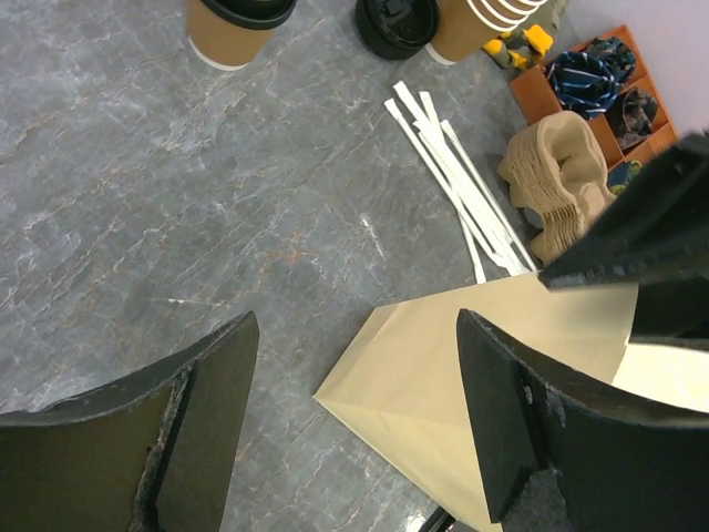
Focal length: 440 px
Measured only along the gripper's pointing direction, how far away from the fingertips is the paper bag at (x=392, y=388)?
~0.049 m
how much left or right till im lined up with the paper bag at (x=392, y=388)
0.024 m to the right
